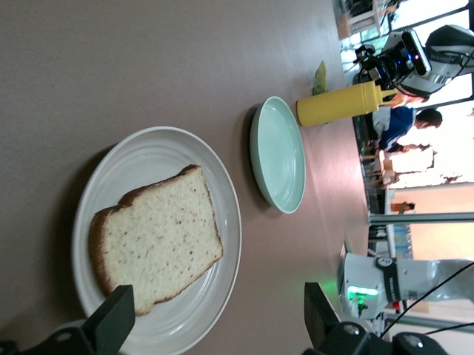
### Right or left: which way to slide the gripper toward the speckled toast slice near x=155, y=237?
Left!

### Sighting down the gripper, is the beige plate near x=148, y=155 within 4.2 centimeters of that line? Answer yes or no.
No.

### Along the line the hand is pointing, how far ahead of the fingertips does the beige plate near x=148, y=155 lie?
10.4 centimeters more.

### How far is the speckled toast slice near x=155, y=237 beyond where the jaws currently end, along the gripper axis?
8.2 centimeters forward.

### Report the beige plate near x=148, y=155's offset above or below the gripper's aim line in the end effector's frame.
Shift 7.6 centimeters up.

